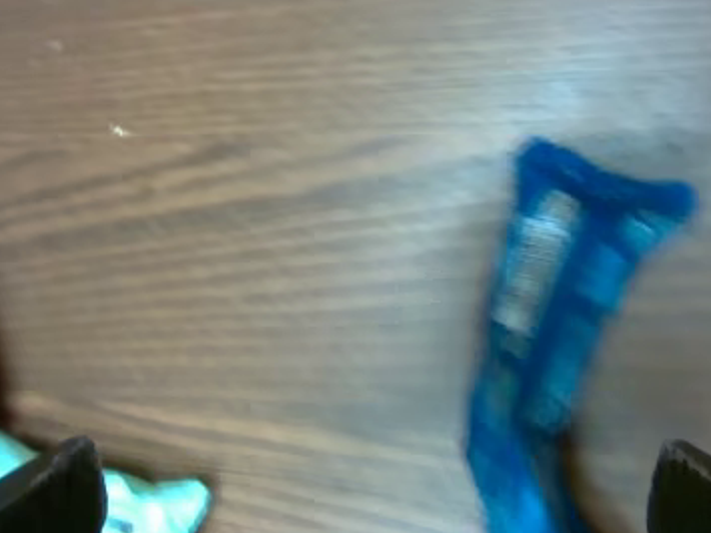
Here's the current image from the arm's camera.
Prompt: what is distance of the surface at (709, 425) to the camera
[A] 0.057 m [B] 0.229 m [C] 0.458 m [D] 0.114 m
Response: [B] 0.229 m

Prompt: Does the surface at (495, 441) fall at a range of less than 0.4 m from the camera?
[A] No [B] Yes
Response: [B] Yes

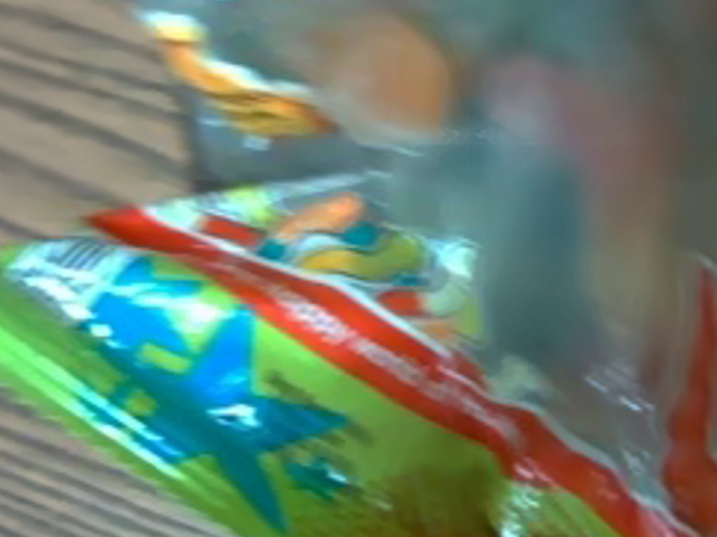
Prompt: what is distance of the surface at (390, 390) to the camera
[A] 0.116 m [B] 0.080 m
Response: [A] 0.116 m

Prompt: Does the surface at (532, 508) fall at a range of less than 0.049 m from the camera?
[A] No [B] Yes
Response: [A] No

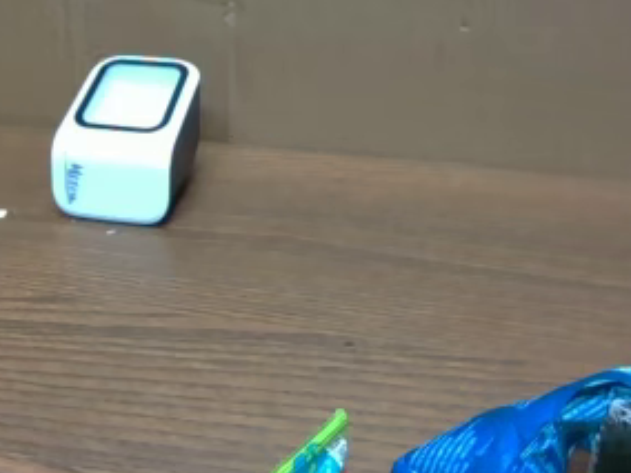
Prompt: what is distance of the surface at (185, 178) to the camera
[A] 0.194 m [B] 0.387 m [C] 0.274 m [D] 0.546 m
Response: [D] 0.546 m

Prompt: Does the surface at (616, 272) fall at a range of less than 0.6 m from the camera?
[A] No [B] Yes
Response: [B] Yes

